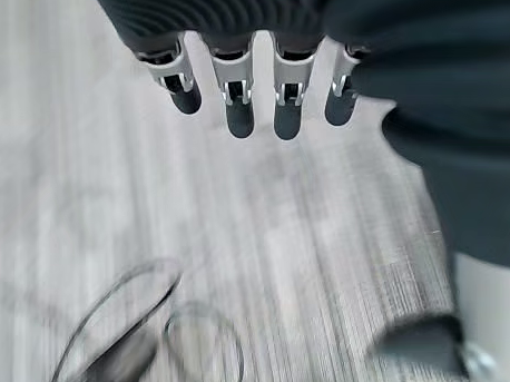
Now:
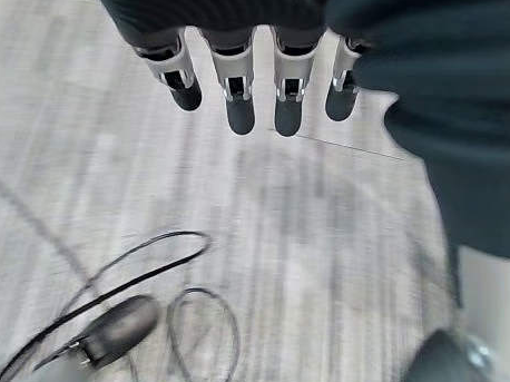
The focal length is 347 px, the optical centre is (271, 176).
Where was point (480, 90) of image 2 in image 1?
on the gripper
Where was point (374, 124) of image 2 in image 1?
hidden
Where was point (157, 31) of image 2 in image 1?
on the gripper
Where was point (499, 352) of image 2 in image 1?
on the gripper
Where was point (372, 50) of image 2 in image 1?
on the gripper
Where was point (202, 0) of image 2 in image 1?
on the gripper
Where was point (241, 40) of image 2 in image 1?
on the gripper
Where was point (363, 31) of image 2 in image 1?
on the gripper
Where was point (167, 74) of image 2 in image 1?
on the gripper
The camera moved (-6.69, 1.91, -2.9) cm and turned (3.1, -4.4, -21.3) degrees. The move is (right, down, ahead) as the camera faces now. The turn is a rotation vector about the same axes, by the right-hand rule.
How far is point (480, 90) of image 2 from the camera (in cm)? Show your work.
In image 1: it moves with the camera, so can't triangulate
Depth by eye ≈ 5.9 cm
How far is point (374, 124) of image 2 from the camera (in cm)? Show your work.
In image 1: hidden, so can't triangulate
Depth by eye ≈ 73.3 cm
